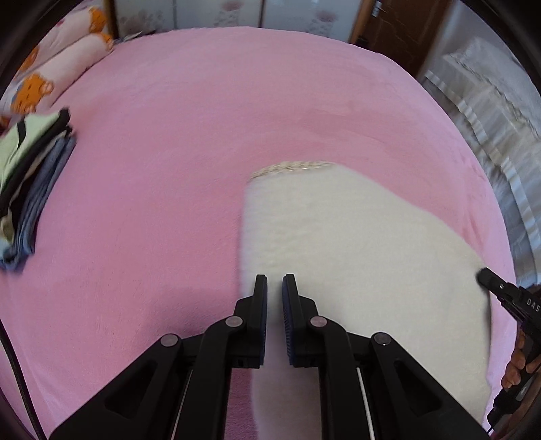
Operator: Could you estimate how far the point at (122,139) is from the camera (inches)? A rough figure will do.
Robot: Approximately 7 inches.
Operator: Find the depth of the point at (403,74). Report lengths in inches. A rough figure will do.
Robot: Approximately 21 inches.
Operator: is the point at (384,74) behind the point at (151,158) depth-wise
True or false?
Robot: True.
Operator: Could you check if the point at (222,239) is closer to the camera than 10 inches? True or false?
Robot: True.
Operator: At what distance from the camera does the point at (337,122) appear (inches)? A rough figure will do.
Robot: Approximately 10 inches.
